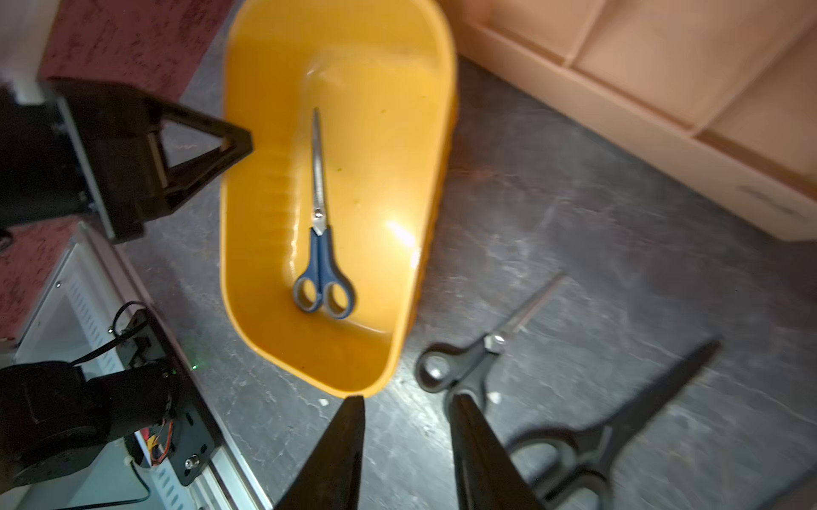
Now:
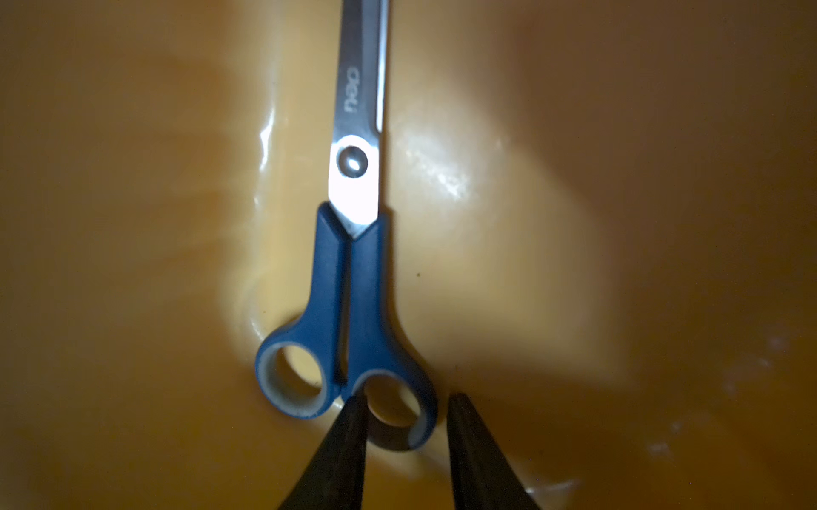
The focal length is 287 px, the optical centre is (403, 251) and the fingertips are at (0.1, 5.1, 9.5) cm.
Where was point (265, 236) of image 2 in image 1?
[297, 243]
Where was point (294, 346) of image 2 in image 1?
[306, 279]
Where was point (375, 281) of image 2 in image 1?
[328, 250]
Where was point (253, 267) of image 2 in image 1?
[295, 249]
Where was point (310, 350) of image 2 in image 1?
[311, 280]
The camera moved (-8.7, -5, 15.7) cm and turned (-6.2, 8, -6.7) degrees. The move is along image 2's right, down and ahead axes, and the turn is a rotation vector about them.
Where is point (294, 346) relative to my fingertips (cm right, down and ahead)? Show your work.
In image 1: (306, 279)
Lens distortion: small
Without the rotation = (306, 279) rotated by (6.2, -8, 6.7) degrees = (258, 234)
Parallax in y = 234 − 346 = -112 px
Pixels from centre = 234 − 251 = -17 px
Depth = (focal length × move down − pixels from centre × move ahead) ÷ parallax = (287 × (-5) − (-17) × 15.7) ÷ (-112) = (-1435 − (-266.9)) ÷ (-112) = -1168.1 ÷ (-112) = 10.4 cm
Right of the camera ≈ -4.0 cm
Down from the camera ≈ 3.2 cm
From the fingertips = (right, down, depth) − fingertips = (-4.0, 3.2, 10.4) − (0.1, 5.1, 9.5) = (-4.1, -1.9, 0.9) cm
Would closing now pinch that exact spot? no
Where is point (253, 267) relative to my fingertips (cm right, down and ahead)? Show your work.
In image 1: (295, 249)
Lens distortion: small
Without the rotation = (295, 249) rotated by (6.2, -8, 6.7) degrees = (248, 201)
Parallax in y = 201 − 267 = -66 px
Pixels from centre = 201 − 251 = -50 px
Depth = (focal length × move down − pixels from centre × move ahead) ÷ parallax = (287 × (-5) − (-50) × 15.7) ÷ (-66) = (-1435 − (-785)) ÷ (-66) = -650 ÷ (-66) = 9.8 cm
Right of the camera = (x − centre x) × depth ÷ focal length = (253 − 403) × 9.8 ÷ 287 = -5.1 cm
Down from the camera = (y − centre y) × depth ÷ focal length = (267 − 251) × 9.8 ÷ 287 = 0.5 cm
From the fingertips = (right, down, depth) − fingertips = (-5.1, 0.5, 9.8) − (0.1, 5.1, 9.5) = (-5.2, -4.6, 0.3) cm
Would closing now pinch that exact spot? no
